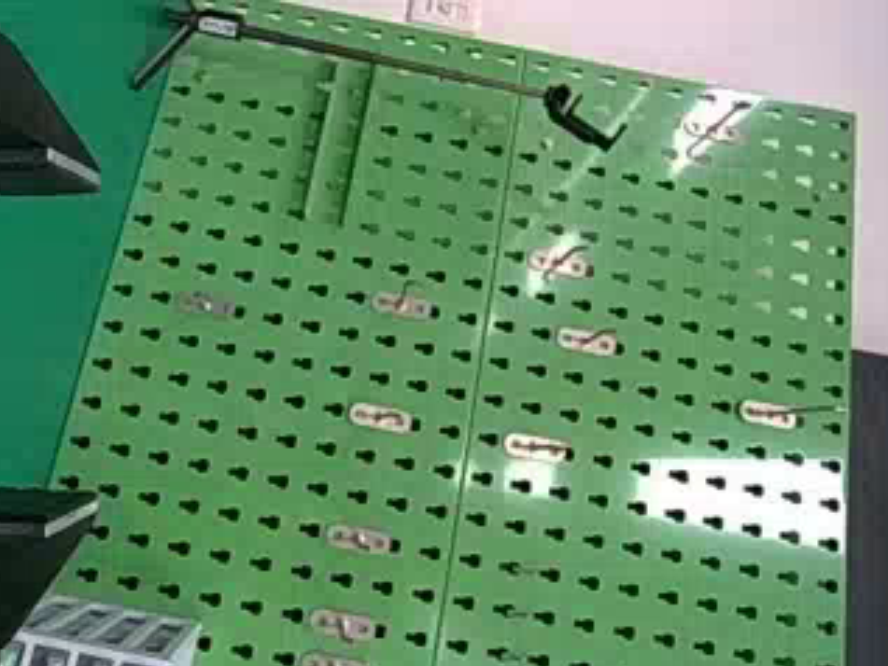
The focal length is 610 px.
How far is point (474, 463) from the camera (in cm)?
76.2
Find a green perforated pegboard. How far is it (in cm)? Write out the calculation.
Position in the image: (351, 183)
Edge pixels: (93, 334), (847, 350)
Size in pixels = sqrt((847 - 93)^2 + (350 - 334)^2) = 754 px
Physical size ≈ 100.1 cm
Distance = focal length * physical size / size in pixels = 610 * 100.1 / 754 = 81.0 cm
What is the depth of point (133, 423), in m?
0.754
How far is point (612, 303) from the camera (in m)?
0.813
